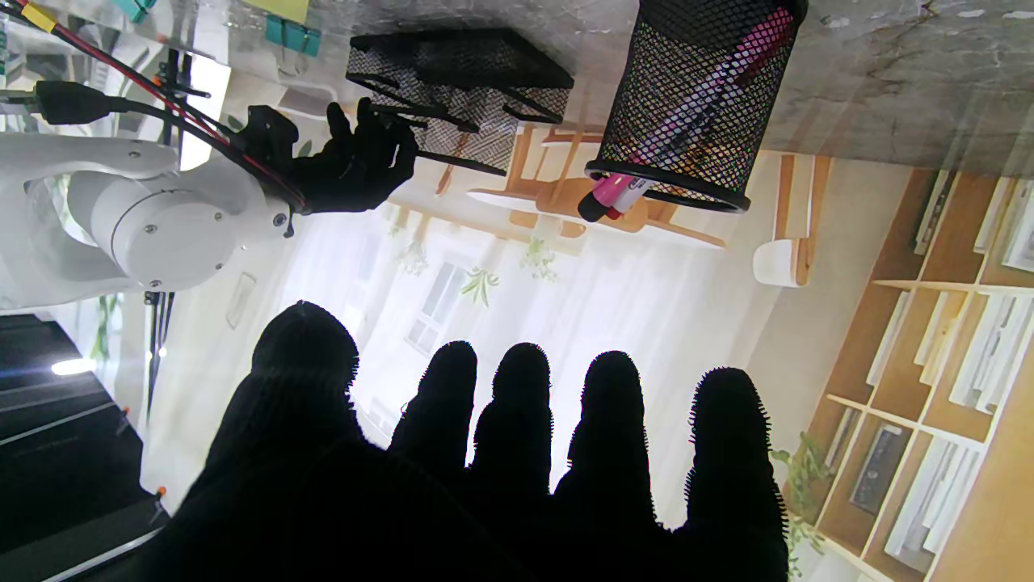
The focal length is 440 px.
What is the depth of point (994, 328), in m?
0.345
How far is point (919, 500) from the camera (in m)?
0.351
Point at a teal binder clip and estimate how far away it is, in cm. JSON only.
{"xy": [288, 35], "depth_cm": 44.8}
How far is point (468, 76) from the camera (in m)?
0.393
